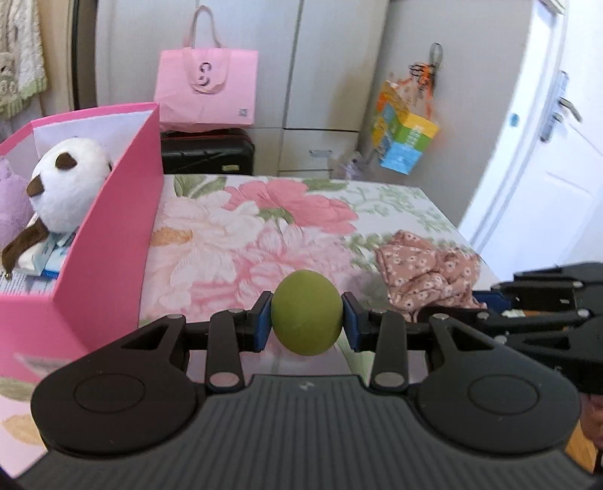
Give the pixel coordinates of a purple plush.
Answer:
(11, 204)

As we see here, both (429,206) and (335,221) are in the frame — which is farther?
(429,206)

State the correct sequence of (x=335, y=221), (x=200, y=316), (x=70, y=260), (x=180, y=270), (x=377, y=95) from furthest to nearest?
(x=377, y=95) → (x=335, y=221) → (x=180, y=270) → (x=200, y=316) → (x=70, y=260)

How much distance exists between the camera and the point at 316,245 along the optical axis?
0.970ft

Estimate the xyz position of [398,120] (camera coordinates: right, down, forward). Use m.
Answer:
(0.269, -0.321, 0.732)

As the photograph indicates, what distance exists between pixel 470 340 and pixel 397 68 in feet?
3.519

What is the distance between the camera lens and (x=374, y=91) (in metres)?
1.027

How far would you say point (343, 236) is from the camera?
0.314m

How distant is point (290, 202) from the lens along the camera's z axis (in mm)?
352

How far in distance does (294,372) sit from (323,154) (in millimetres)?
1092

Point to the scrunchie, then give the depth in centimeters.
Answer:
(426, 271), 16.4 centimeters

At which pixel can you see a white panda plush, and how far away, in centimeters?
[68,185], 15.0 centimeters

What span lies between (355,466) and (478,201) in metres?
0.763

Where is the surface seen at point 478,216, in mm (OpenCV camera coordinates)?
(482, -45, 673)

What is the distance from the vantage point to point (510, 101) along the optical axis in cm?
47.2

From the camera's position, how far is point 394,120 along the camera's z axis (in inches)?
30.00

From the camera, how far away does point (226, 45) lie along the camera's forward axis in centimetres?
75.6

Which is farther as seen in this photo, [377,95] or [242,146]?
[377,95]

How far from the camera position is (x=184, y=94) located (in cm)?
71.4

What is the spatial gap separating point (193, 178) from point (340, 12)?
0.887m

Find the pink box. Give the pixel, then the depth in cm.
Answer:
[109, 241], 14.0 cm

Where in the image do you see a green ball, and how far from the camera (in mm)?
[306, 314], 125 mm
